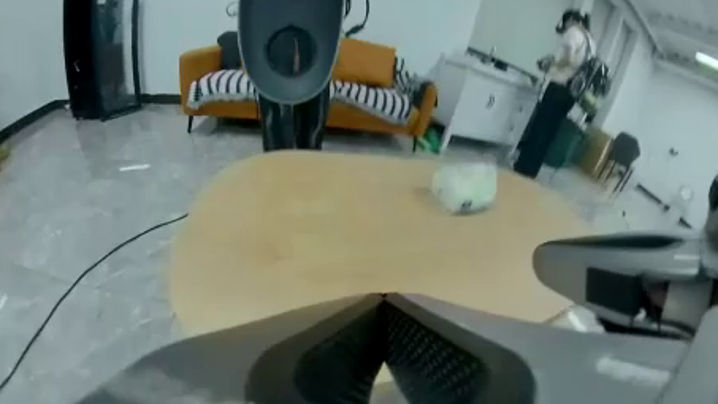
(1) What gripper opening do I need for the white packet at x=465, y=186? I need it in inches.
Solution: 4.6 in
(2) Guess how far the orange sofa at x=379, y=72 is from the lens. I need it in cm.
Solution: 187.2 cm
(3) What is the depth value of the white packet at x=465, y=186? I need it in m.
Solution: 0.497 m
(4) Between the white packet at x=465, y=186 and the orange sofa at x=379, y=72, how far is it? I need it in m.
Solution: 1.626 m
